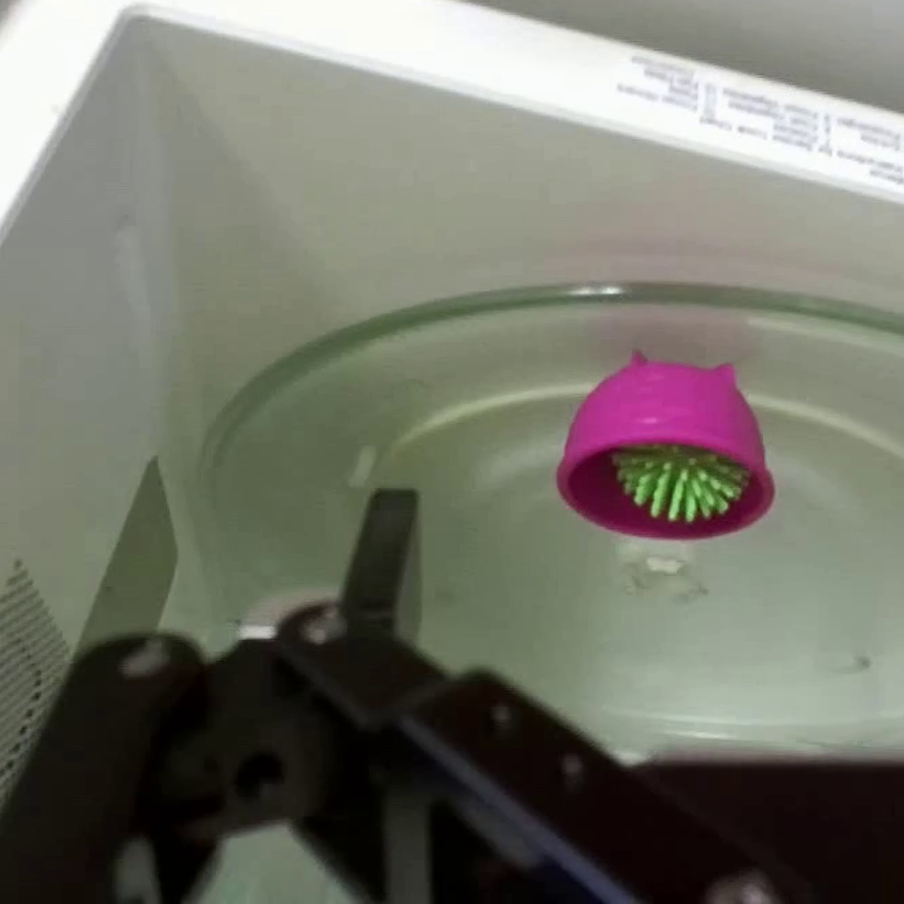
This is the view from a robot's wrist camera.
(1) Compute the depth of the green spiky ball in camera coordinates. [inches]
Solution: 11.3 inches
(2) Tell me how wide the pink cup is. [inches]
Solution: 2.1 inches
